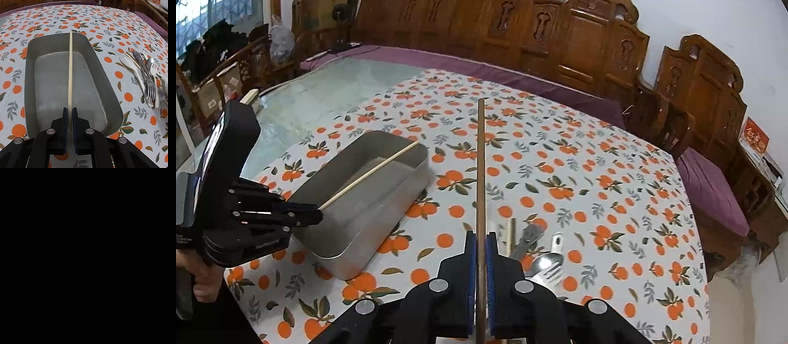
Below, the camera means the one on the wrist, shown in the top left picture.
1. Which is the closer of the two, the orange-print cloth located at (5,77) or the grey metal tray located at (106,81)?
the grey metal tray
2. Range to pixel (129,50)?
297 mm
3. Is pixel (136,41) nearer the camera than pixel (150,132), or is it the reverse?
pixel (150,132)
4. Measure the straight-line distance from the grey metal tray located at (106,81) to the orange-print cloth located at (5,77).
214 mm
